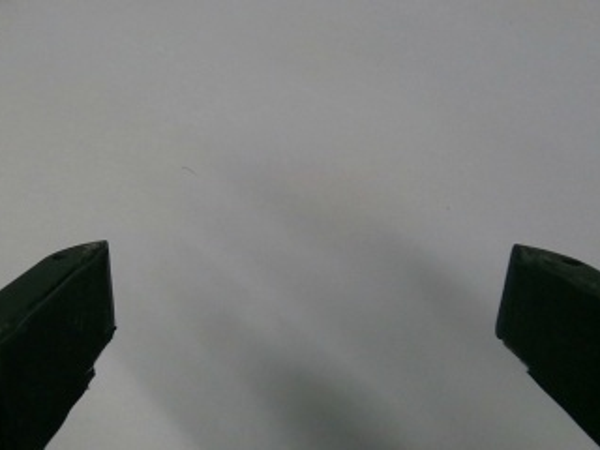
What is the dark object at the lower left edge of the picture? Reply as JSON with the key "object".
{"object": "gripper finger"}
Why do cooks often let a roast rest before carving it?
Resting helps the meat hold on to its juices when it is cut.
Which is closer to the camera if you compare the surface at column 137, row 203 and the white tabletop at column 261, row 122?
The surface at column 137, row 203.
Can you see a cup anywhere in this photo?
No, there is no cup in view.
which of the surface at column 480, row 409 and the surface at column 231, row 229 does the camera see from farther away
The surface at column 231, row 229.
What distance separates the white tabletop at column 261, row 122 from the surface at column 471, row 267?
4.7 in.
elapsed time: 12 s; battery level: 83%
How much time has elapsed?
The elapsed time is 12 seconds.
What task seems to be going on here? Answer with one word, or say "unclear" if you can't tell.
Unclear
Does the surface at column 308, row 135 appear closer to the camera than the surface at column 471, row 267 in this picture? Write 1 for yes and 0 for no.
0
